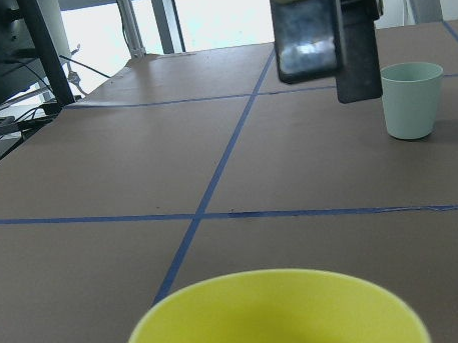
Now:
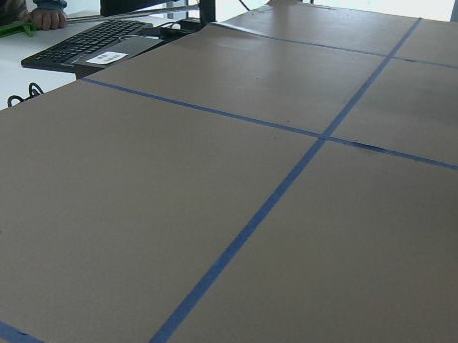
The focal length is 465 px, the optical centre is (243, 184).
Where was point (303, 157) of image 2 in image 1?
[178, 251]
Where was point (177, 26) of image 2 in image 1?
[41, 112]
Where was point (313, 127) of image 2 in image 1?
[185, 207]
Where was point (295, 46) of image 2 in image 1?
[158, 109]
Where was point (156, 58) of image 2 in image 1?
[11, 166]
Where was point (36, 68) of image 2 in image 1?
out of view
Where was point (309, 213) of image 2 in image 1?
hidden
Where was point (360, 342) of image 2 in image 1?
out of view
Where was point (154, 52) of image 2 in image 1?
[7, 160]
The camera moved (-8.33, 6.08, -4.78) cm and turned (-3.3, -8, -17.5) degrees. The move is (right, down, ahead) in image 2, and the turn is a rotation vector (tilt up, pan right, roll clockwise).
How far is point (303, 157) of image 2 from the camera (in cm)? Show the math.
Match in image 1: (178, 251)
Lens distortion: small
With the camera's turn undone = (178, 251) rotated by (3.3, 8, 17.5) degrees = (230, 211)
Disparity in x = 230 − 303 = -73 px
Pixels from centre = 230 − 243 = -13 px
Depth = (focal length × move right − pixels from centre × move ahead) ÷ disparity = (465 × (-8.33) − (-13) × (-4.78)) ÷ (-73) = (-3873.45 − 62.14) ÷ (-73) = -3935.59 ÷ (-73) = 53.9 cm
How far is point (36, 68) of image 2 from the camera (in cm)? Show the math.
Match in image 1: out of view, so can't triangulate
Depth by eye ≈ 107.2 cm
